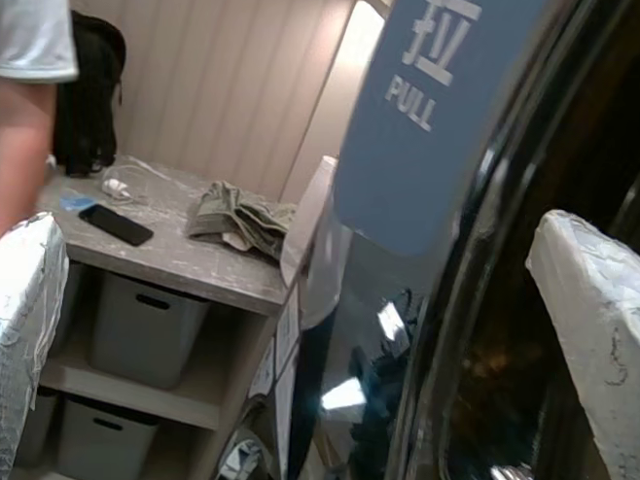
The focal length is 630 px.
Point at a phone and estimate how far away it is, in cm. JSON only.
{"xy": [96, 215], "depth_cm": 135.4}
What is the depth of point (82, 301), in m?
1.528
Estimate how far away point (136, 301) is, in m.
1.422
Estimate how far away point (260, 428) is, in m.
1.135
